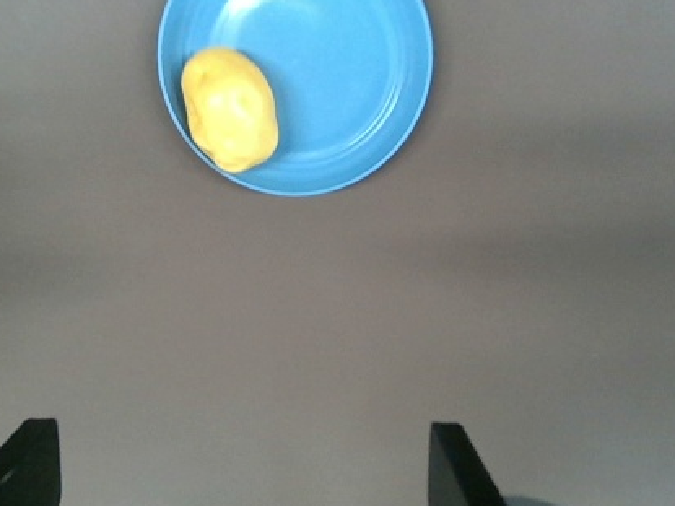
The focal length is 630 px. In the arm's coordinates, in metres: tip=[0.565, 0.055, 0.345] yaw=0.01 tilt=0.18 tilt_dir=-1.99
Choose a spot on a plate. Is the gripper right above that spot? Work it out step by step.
Plate: at (353, 10)
Spot straight below the gripper: (306, 162)
Offset right in the picture ≈ 0.034 m
Offset up in the picture ≈ 0.114 m
Picture right, in the arm's axes = (cos(yaw), sin(yaw)) = (cos(0.01), sin(0.01)) = (1.000, 0.010)
Picture up, in the arm's axes = (-sin(yaw), cos(yaw)) = (-0.010, 1.000)
Move = offset right × picture right + offset up × picture up = 0.034 × (1.000, 0.010) + 0.114 × (-0.010, 1.000) = (0.033, 0.114) m
Target = tip + move = (0.565, 0.055) + (0.033, 0.114) = (0.598, 0.169) m
Distance to move = √(0.033² + 0.114²) = 0.119 m
Lined up (within 0.02 m)? 0.119 ≥ 0.02, so no
